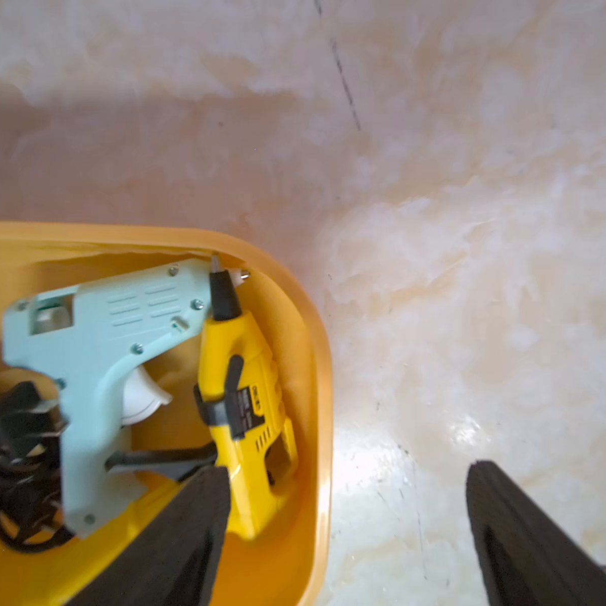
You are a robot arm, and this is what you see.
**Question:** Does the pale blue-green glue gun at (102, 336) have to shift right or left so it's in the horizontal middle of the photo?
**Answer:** right

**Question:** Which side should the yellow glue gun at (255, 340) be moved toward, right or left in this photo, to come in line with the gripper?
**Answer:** right

